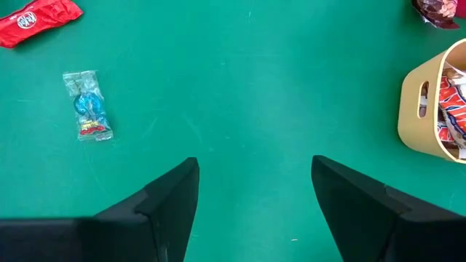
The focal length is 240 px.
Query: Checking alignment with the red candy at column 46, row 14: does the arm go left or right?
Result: The answer is left.
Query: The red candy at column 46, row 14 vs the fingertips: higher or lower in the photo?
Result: The red candy at column 46, row 14 is higher in the photo.
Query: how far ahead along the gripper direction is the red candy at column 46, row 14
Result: About 0.168 m, forward only.
